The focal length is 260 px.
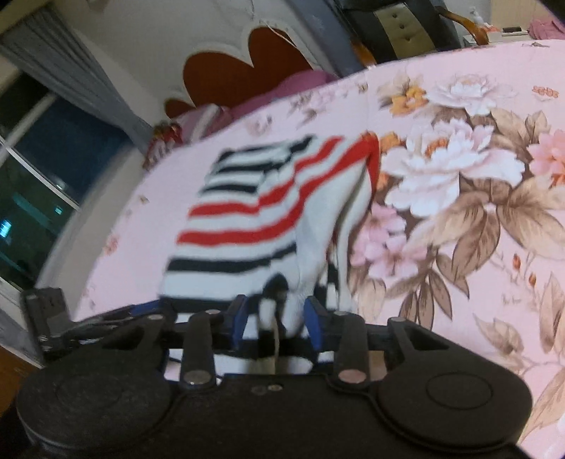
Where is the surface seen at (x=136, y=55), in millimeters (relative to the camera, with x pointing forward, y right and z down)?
(1458, -1107, -1479)

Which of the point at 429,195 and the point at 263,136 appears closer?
the point at 429,195

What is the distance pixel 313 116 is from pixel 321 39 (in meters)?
1.153

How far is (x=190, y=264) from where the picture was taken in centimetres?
26.9

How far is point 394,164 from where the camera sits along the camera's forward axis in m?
0.258

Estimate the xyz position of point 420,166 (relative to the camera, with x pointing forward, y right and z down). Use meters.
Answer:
(0.237, 0.146, -0.081)

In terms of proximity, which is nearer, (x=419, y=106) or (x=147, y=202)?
(x=419, y=106)

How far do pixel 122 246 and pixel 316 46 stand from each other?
1.451 metres

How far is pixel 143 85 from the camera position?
171.8 cm

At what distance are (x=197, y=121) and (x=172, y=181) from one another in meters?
1.127

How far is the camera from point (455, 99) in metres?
0.245

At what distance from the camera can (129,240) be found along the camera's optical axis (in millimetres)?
524

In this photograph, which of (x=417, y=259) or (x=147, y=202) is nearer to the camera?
(x=417, y=259)

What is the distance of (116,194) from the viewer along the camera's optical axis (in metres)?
1.803

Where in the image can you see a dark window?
(28, 184)

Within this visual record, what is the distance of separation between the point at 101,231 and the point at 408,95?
2.112 metres

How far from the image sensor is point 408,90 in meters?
0.304

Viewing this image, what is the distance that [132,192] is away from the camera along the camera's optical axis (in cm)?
188.5
